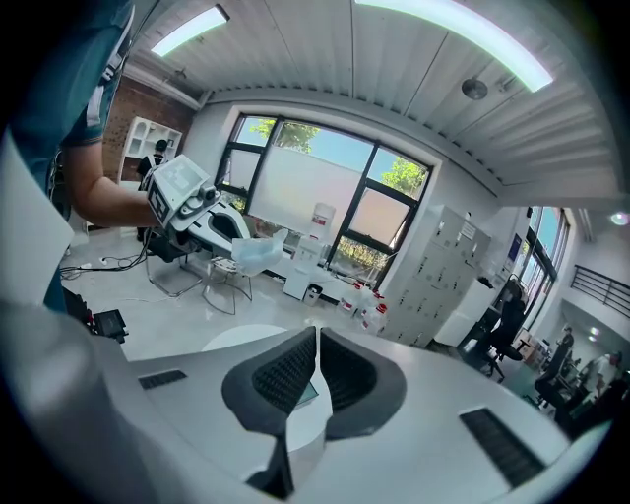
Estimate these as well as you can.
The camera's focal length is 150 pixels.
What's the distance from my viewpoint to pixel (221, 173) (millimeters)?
2742
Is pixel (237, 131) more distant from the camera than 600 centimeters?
no
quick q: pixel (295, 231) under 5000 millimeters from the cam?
yes
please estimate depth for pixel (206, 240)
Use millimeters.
200
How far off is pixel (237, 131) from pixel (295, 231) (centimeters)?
268.1
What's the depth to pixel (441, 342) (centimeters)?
178.8
